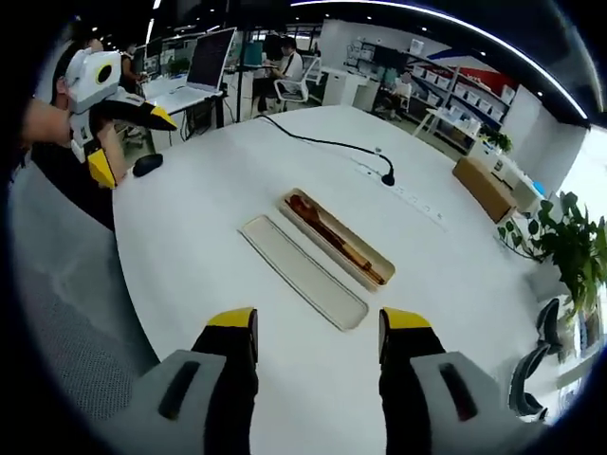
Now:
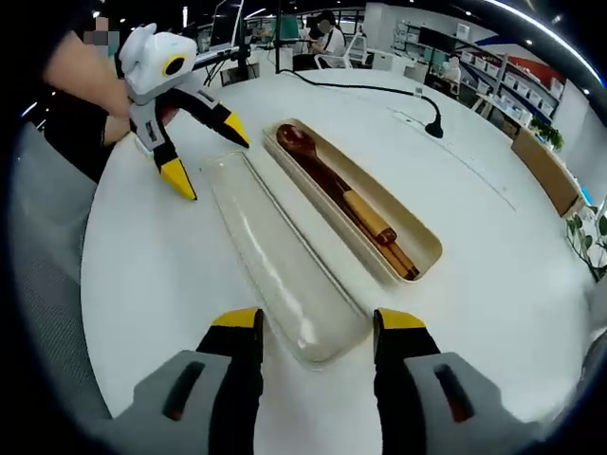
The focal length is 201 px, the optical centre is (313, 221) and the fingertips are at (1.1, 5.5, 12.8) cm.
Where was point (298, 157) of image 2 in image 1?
[307, 220]
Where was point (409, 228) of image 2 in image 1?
[377, 261]
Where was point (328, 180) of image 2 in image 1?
[331, 237]
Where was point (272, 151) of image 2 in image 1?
[288, 215]
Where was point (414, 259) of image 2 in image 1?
[382, 275]
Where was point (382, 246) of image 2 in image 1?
[365, 270]
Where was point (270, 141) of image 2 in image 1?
[285, 208]
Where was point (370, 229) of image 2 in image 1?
[358, 263]
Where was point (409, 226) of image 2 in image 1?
[377, 259]
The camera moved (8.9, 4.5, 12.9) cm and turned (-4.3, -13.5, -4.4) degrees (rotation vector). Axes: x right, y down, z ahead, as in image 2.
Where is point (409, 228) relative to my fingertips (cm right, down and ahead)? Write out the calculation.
Same point in image 1: (377, 261)
Lens distortion: too large to triangulate
Depth ≈ 14.7 cm
Right of the camera ≈ 7.6 cm
Down from the camera ≈ 0.6 cm
From the fingertips = (right, down, depth) - fingertips = (7.6, 0.6, 14.7) - (1.1, 5.5, 12.8) = (6.5, -4.9, 1.9) cm
Between the fingers? no
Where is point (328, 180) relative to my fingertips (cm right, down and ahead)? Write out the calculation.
Same point in image 1: (331, 237)
Lens distortion: small
Corrected for the turn = (331, 237) rotated by (4.3, 13.5, 4.4) degrees = (380, 226)
Parallax in x = 380 - 328 = 52 px
Pixels from centre = 380 - 313 = 67 px
Depth = (focal length × move right - pixels from centre × move ahead) / parallax = (201 × 8.9 - 67 × 12.9) / 52 = (1788.9 - 864.3) / 52 = 924.6 / 52 = 17.8 cm
Right of the camera = (x - centre x) × depth / focal length = (328 - 313) × 17.8 / 201 = 1.3 cm
Down from the camera = (y - centre y) × depth / focal length = (180 - 221) × 17.8 / 201 = -3.6 cm
From the fingertips = (right, down, depth) - fingertips = (1.3, -3.6, 17.8) - (1.1, 5.5, 12.8) = (0.2, -9.1, 5.0) cm
Between the fingers? no
